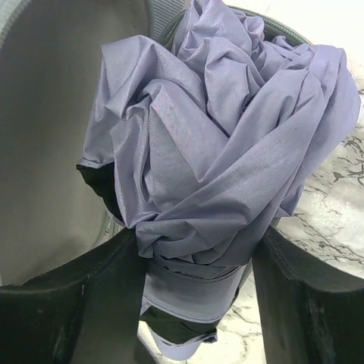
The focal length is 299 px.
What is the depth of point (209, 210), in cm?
10.3
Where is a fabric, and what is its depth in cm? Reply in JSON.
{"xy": [219, 144], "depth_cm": 9.9}
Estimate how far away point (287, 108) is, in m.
0.100
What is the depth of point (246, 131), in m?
0.098
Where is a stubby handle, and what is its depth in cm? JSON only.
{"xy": [173, 350], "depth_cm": 15.5}
